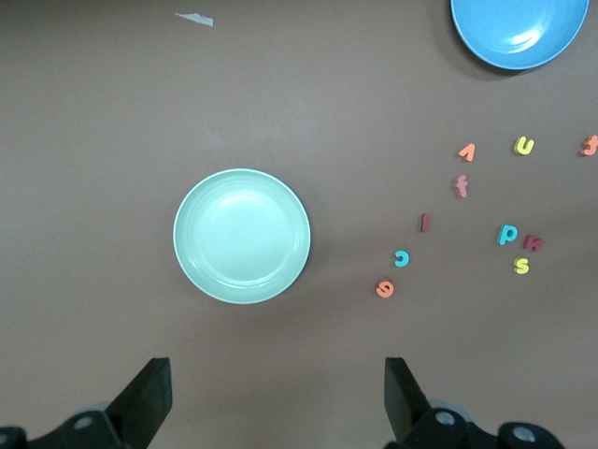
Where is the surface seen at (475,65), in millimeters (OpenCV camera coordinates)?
(256, -241, 531)

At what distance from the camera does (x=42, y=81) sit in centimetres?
50.6

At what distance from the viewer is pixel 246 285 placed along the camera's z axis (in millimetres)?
546

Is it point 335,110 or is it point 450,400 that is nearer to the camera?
point 335,110

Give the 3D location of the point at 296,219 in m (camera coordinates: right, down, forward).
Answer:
(-0.008, -0.014, 0.531)

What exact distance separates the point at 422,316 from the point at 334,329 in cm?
14.4

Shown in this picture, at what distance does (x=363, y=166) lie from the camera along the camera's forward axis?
1.781 ft

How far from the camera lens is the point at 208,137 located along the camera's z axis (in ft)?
1.728

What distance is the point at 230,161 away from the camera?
0.533m

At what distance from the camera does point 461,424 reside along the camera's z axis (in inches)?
4.00

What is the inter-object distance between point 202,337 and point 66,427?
1.592 ft

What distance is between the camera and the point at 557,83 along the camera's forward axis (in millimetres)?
540

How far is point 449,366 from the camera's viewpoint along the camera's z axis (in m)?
0.591

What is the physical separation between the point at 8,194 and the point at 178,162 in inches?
9.91

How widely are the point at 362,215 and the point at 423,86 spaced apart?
21.0cm

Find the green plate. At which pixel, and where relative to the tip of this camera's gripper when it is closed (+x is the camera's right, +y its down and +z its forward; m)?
(242,236), offset (-0.078, -0.051, 0.376)

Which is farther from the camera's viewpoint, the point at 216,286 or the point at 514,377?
the point at 514,377
